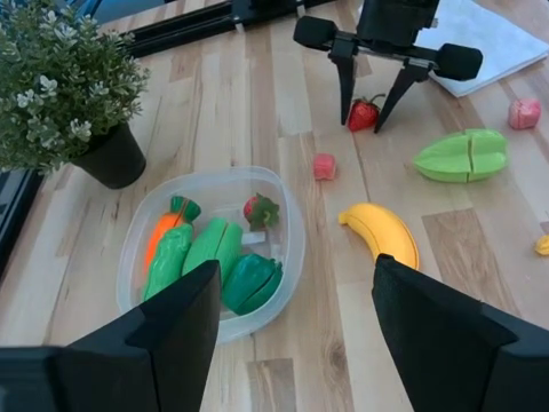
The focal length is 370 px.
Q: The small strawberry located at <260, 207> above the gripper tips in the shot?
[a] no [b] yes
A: [b] yes
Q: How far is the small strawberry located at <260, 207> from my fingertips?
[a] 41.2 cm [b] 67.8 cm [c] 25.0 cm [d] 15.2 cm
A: [c] 25.0 cm
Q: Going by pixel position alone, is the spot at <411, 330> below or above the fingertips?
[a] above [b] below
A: [b] below
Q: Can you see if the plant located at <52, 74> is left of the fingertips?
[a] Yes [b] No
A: [a] Yes
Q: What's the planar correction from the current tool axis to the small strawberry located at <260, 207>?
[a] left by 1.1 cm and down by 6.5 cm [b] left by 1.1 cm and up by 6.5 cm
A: [a] left by 1.1 cm and down by 6.5 cm
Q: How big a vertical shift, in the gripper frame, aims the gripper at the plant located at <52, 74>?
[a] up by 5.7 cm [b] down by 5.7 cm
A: [a] up by 5.7 cm
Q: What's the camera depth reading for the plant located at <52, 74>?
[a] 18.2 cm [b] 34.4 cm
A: [b] 34.4 cm
